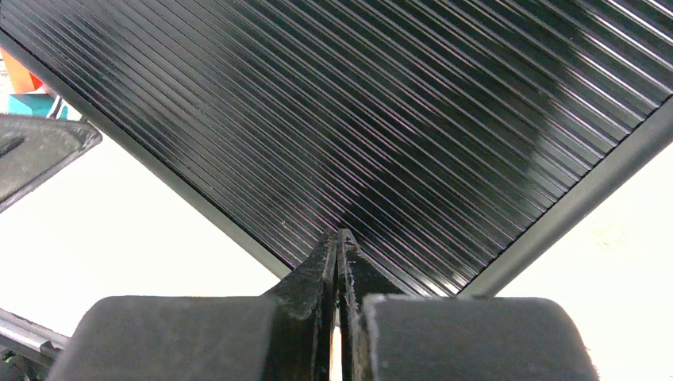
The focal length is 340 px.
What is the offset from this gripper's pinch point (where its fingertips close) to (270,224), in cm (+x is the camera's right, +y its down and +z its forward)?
(-3.2, -0.4, 1.5)

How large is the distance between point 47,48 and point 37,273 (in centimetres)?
28.9

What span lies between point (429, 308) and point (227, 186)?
14.9 cm

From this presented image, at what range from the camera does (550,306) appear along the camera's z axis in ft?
0.108

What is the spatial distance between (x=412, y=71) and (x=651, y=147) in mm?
82

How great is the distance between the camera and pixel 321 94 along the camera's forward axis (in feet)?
0.470

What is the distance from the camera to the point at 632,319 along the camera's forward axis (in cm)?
18.5

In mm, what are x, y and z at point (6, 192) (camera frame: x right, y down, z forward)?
(-184, -1, 188)

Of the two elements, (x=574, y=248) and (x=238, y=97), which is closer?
(x=238, y=97)

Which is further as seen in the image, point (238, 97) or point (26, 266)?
point (26, 266)

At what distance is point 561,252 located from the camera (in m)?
0.187

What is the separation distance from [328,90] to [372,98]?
1.9 centimetres

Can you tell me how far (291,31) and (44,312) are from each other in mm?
430

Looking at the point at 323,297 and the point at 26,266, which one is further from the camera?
the point at 26,266

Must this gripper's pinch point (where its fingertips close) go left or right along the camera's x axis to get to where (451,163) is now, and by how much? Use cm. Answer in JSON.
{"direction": "right", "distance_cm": 4.3}

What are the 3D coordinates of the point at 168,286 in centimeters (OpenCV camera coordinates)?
(-14.8, 8.0, 29.6)

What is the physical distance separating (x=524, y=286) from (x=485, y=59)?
5.50 inches

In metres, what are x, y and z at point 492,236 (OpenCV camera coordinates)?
(0.058, 0.016, 0.131)

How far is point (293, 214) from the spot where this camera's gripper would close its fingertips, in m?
0.025

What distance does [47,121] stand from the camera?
0.632ft

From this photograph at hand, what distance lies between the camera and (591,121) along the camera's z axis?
11.3 centimetres

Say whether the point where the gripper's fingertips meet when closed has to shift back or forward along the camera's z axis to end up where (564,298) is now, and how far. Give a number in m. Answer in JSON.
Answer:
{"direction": "forward", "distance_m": 0.044}

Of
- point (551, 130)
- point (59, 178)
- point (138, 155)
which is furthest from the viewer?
point (59, 178)

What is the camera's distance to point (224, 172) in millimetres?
165

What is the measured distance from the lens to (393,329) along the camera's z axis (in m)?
0.032

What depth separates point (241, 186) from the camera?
16.4 cm

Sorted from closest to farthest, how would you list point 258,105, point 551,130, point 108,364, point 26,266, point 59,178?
point 108,364 < point 551,130 < point 258,105 < point 59,178 < point 26,266
